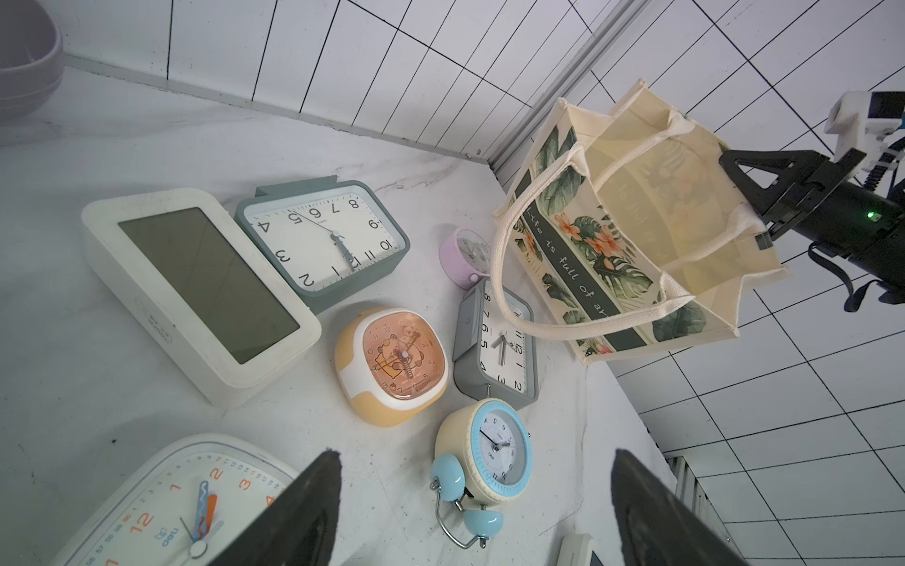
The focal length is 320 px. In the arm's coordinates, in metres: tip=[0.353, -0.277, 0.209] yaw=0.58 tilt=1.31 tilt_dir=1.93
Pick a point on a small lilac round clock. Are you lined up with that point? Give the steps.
Small lilac round clock: pixel (463, 250)
Spot straight below the gripper: (280, 540)
Offset right in the picture: about 0.111 m
Offset up in the picture: about 0.304 m
Picture right, in the arm's axes = (cos(yaw), sin(yaw)) = (cos(0.58), sin(0.58)) = (0.836, 0.548)
Picture up, in the arm's axes = (-sin(yaw), cos(yaw)) = (-0.548, 0.836)
Move = offset right * picture right + offset up * picture up = 0.111 * (0.836, 0.548) + 0.304 * (-0.548, 0.836) = (-0.074, 0.315) m
Target = tip + move = (0.353, -0.277) + (-0.074, 0.315) = (0.279, 0.038) m
Length of the move = sqrt((-0.074)^2 + 0.315^2) = 0.324 m
Lined up (within 0.02 m)? 0.324 >= 0.02, so no
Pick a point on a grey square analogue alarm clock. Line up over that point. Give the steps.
Grey square analogue alarm clock: pixel (495, 358)
Spot straight below the gripper: (280, 540)
Offset right in the picture: about 0.159 m
Offset up in the picture: about 0.165 m
Picture right, in the arm's axes = (cos(yaw), sin(yaw)) = (cos(0.58), sin(0.58)) = (0.836, 0.548)
Picture up, in the arm's axes = (-sin(yaw), cos(yaw)) = (-0.548, 0.836)
Move = offset right * picture right + offset up * picture up = 0.159 * (0.836, 0.548) + 0.165 * (-0.548, 0.836) = (0.043, 0.225) m
Target = tip + move = (0.353, -0.277) + (0.043, 0.225) = (0.396, -0.052) m
Length of the move = sqrt(0.043^2 + 0.225^2) = 0.229 m
Lined up before moving (within 0.02 m)? 0.229 >= 0.02, so no
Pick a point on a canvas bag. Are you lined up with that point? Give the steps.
Canvas bag: pixel (658, 289)
Spot straight below the gripper: (280, 540)
Offset right in the picture: about 0.226 m
Offset up in the picture: about 0.184 m
Picture right, in the arm's axes = (cos(yaw), sin(yaw)) = (cos(0.58), sin(0.58)) = (0.836, 0.548)
Picture up, in the arm's axes = (-sin(yaw), cos(yaw)) = (-0.548, 0.836)
Move = offset right * picture right + offset up * picture up = 0.226 * (0.836, 0.548) + 0.184 * (-0.548, 0.836) = (0.088, 0.278) m
Target = tip + move = (0.353, -0.277) + (0.088, 0.278) = (0.441, 0.001) m
Length of the move = sqrt(0.088^2 + 0.278^2) = 0.292 m
Lined up (within 0.02 m)? 0.292 >= 0.02, so no
